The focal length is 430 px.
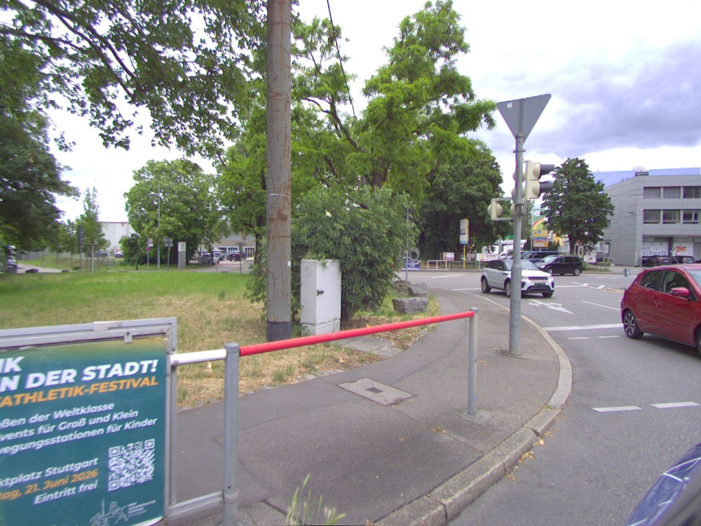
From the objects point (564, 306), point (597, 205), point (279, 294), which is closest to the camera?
point (279, 294)

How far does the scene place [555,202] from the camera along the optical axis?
46979 millimetres

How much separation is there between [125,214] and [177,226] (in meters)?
10.3

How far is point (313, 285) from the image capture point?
7052mm

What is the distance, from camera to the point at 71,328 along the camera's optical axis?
784cm

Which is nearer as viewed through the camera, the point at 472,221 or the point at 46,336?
the point at 46,336

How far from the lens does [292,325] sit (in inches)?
285

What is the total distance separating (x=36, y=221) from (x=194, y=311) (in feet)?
65.1

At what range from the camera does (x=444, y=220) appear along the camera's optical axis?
163ft

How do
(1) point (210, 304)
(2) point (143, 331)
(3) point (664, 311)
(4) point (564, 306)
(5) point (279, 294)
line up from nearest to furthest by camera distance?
(5) point (279, 294) → (2) point (143, 331) → (3) point (664, 311) → (1) point (210, 304) → (4) point (564, 306)

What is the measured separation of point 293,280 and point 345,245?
1.07m

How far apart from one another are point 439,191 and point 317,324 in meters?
40.9

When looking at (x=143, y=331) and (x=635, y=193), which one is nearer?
(x=143, y=331)

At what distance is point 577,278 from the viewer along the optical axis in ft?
101

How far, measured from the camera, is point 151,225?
5534cm

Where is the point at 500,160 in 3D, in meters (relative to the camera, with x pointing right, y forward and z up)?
(16.34, 48.40, 10.76)

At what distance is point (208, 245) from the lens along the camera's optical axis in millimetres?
57924

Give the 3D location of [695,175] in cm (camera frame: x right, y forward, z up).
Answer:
(4760, 6263, 1157)

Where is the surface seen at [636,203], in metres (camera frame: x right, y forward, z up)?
(41.05, 64.80, 8.29)

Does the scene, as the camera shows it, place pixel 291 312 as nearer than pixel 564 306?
Yes

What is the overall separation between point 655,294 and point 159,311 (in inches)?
405

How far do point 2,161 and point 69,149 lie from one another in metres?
15.2

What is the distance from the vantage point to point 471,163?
48.2m
